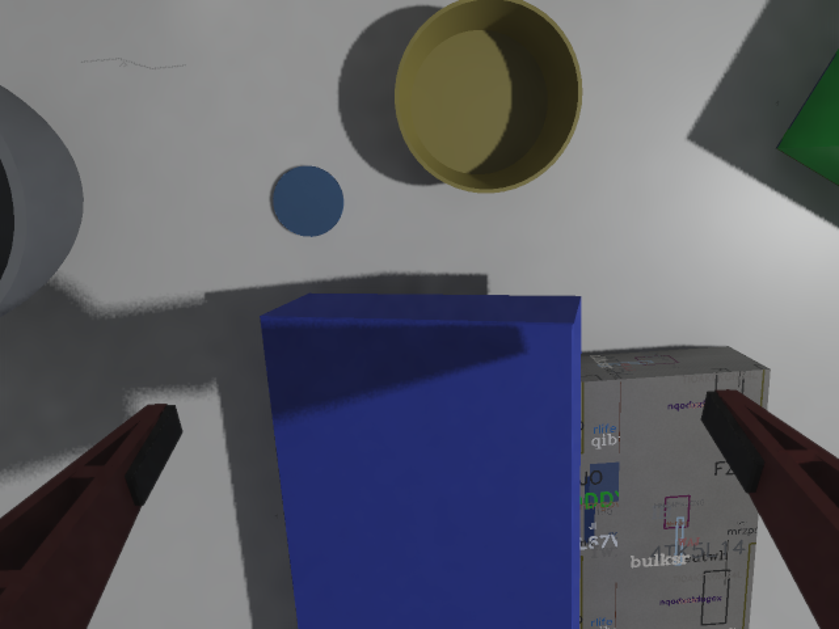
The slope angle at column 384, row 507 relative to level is 20 degrees.
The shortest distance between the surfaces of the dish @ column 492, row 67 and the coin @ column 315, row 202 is 2.9 centimeters.
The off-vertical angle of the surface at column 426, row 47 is 12 degrees.
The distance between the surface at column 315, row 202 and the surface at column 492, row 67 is 7.2 centimeters.
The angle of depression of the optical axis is 76 degrees.
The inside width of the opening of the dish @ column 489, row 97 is 5.2 centimeters.
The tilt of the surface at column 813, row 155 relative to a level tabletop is 90 degrees.
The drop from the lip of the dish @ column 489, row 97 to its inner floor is 2.1 centimeters.
